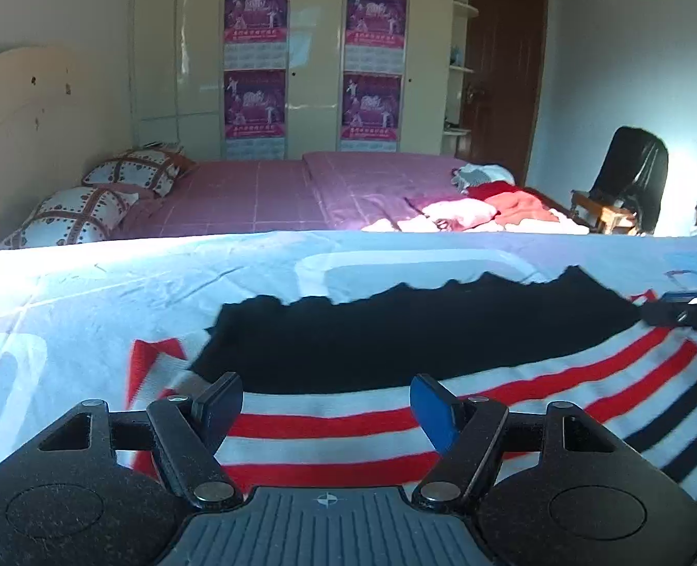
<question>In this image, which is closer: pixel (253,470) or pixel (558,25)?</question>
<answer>pixel (253,470)</answer>
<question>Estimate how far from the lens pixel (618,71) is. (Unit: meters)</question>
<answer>~2.05 m</answer>
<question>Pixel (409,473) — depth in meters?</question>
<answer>~0.16 m</answer>
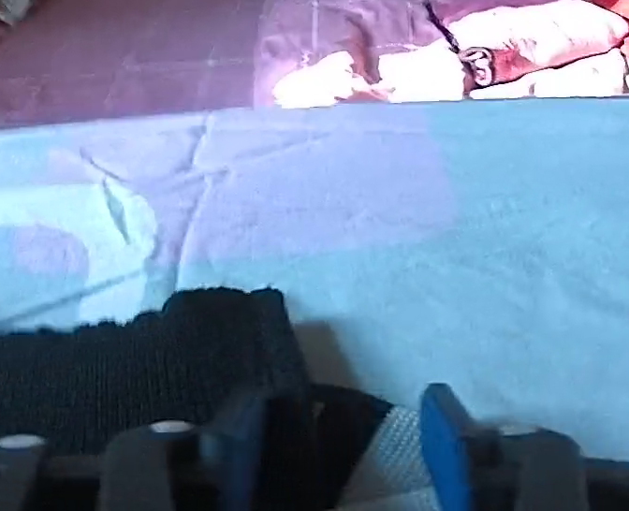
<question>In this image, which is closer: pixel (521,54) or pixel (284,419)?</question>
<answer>pixel (284,419)</answer>
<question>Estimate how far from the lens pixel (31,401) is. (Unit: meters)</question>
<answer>~0.15 m</answer>
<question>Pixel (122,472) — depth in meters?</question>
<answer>~0.08 m</answer>
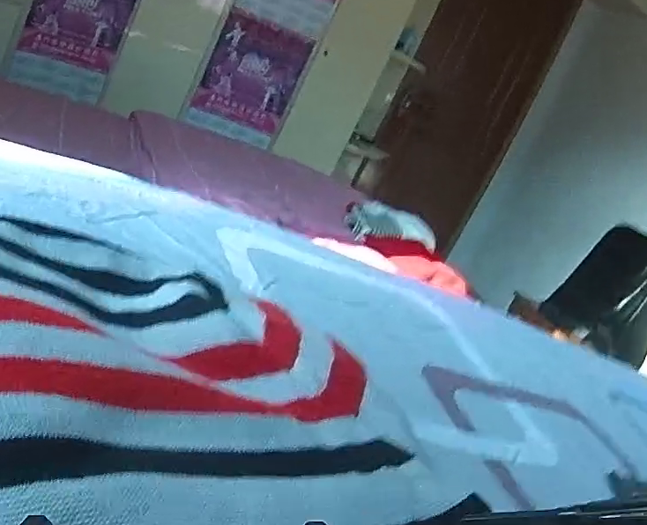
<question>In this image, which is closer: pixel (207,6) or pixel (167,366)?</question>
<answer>pixel (167,366)</answer>
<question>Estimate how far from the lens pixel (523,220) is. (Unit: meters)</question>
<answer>~3.68 m</answer>
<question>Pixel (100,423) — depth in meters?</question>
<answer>~0.18 m</answer>
